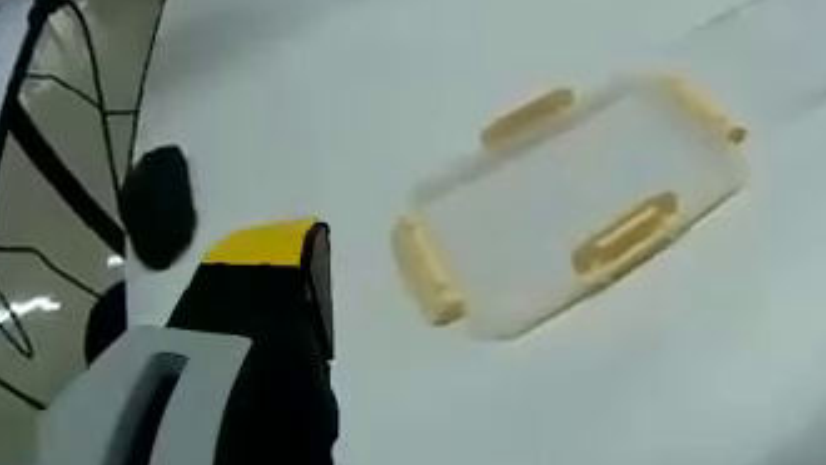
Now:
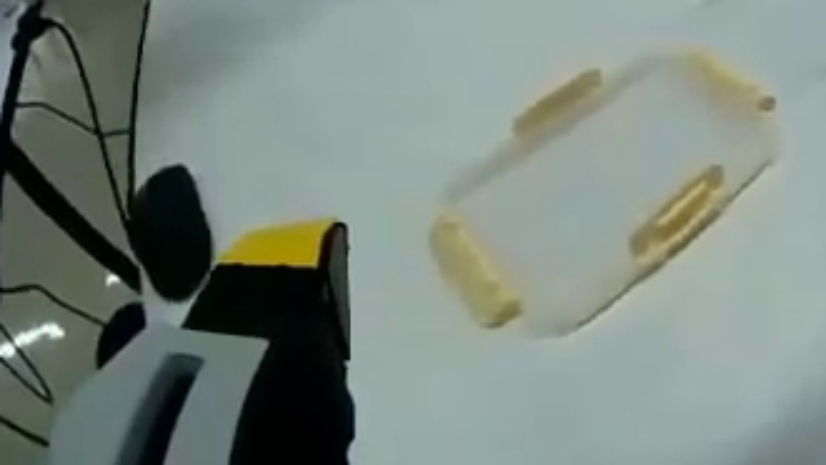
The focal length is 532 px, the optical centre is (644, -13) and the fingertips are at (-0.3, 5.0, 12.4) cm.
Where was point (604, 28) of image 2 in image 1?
[589, 46]
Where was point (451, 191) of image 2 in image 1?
[419, 195]
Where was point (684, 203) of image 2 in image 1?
[629, 227]
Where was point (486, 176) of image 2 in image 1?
[453, 183]
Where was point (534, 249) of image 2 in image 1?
[485, 256]
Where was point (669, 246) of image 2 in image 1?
[614, 268]
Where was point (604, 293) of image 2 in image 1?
[547, 305]
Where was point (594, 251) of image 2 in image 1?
[542, 266]
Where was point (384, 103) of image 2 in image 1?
[371, 106]
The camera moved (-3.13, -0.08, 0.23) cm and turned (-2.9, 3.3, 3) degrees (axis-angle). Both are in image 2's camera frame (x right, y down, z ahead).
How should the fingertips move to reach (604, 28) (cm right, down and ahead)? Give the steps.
In image 1: (589, 46)
Lens distortion: small
With the camera's turn undone = (589, 46) rotated by (2.9, -3.3, -3) degrees = (561, 23)
Parallax in x = 561 − 604 = -43 px
Pixels from centre = 561 − 644 = -83 px
Depth = (focal length × move right − pixels from centre × move ahead) / parallax = (532 × (-3.13) − (-83) × 0.23) / (-43) = (-1665.16 − (-19.09)) / (-43) = -1646.07 / (-43) = 38.3 cm
Right of the camera = (x − centre x) × depth / focal length = (604 − 644) × 38.3 / 532 = -2.9 cm
Down from the camera = (y − centre y) × depth / focal length = (28 − (-13)) × 38.3 / 532 = 3.0 cm
From the fingertips = (right, down, depth) − fingertips = (-2.9, 3.0, 38.3) − (-0.3, 5.0, 12.4) = (-2.6, -2.0, 25.9) cm
Would the fingertips close on that exact spot? no
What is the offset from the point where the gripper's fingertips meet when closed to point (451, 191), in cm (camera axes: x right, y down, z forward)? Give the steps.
In image 1: (419, 195)
Lens distortion: too large to triangulate
Depth ≈ 26.9 cm
Right of the camera ≈ -10.8 cm
Down from the camera ≈ 11.4 cm
From the fingertips = (right, down, depth) − fingertips = (-10.8, 11.4, 26.9) − (-0.3, 5.0, 12.4) = (-10.5, 6.4, 14.5) cm
Would the fingertips close on that exact spot? no
